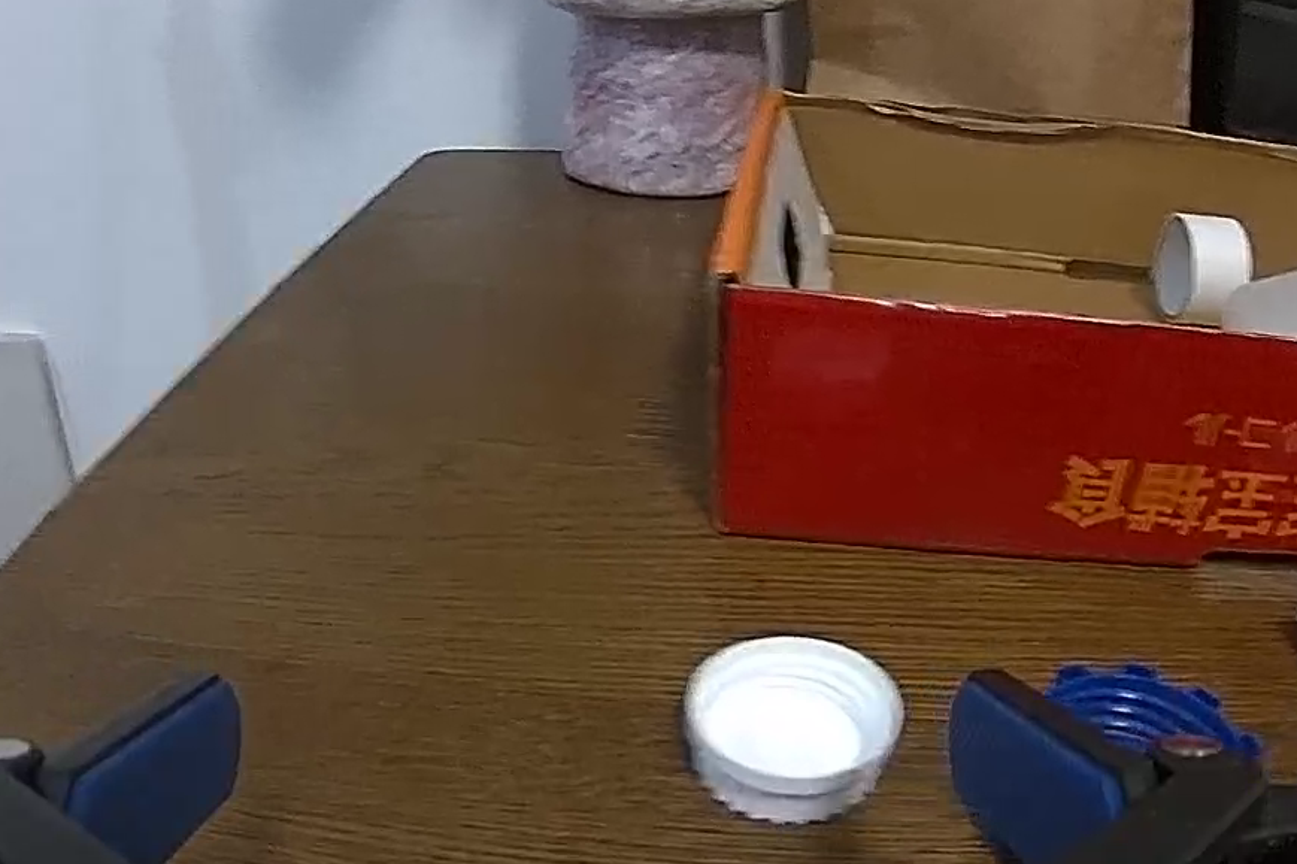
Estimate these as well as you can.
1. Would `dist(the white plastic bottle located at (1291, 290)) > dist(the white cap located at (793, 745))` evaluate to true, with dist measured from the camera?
Yes
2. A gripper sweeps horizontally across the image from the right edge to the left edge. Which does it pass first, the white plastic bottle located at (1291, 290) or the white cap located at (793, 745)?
The white plastic bottle
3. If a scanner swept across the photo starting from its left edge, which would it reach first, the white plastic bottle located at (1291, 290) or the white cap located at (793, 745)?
The white cap
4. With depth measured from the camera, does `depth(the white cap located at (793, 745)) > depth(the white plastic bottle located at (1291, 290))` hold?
No
